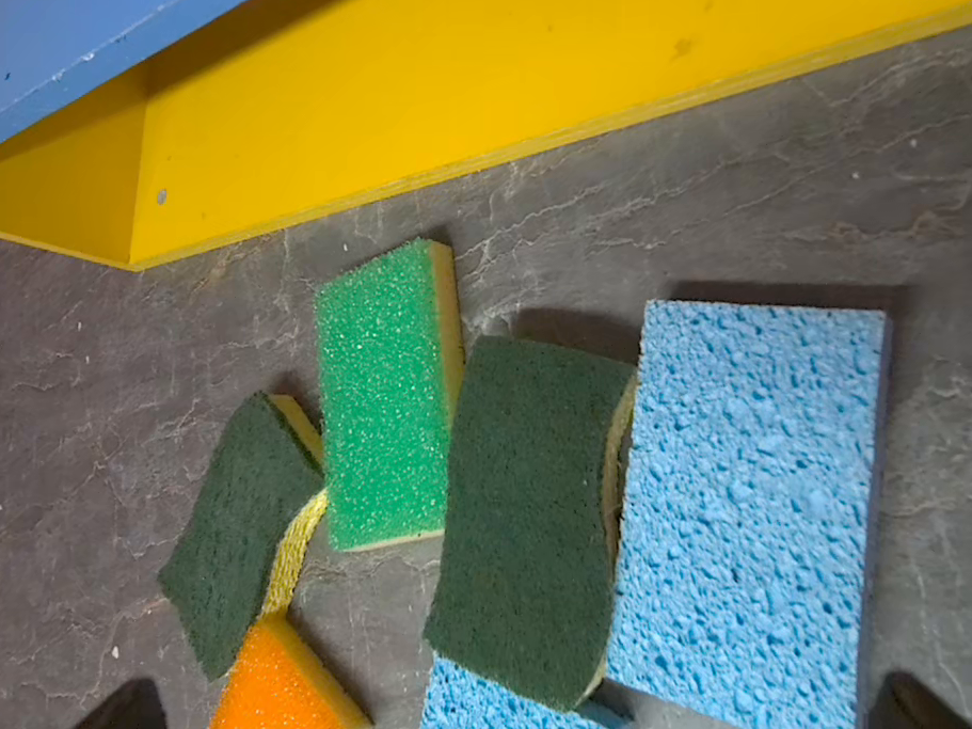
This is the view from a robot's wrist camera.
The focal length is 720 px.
How wide do my fingers need to spread to hold the light blue sponge near (x=749, y=480)? (in cm)
=> Approximately 7.2 centimeters
